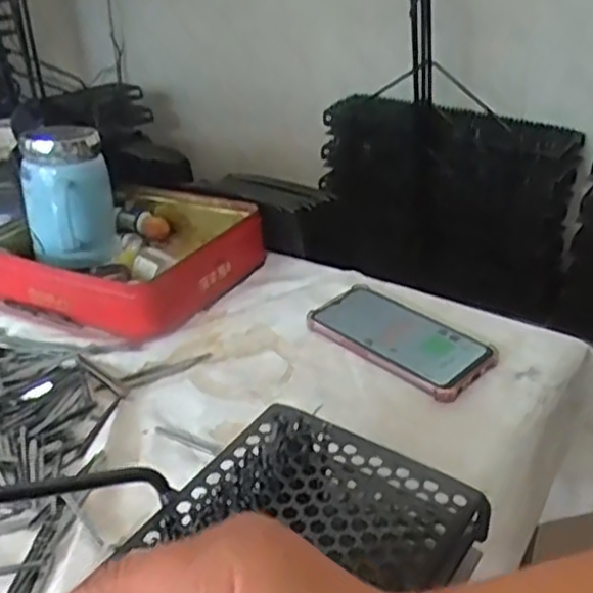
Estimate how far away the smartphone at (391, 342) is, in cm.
63.0
